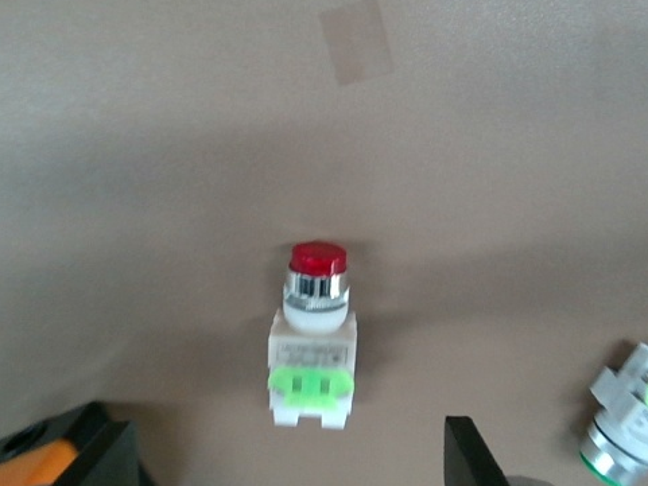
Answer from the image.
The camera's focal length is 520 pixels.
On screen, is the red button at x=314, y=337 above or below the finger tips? above
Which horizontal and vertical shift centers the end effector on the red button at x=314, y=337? right 0.2 inches; up 0.6 inches
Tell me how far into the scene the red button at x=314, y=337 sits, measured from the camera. about 8.5 inches
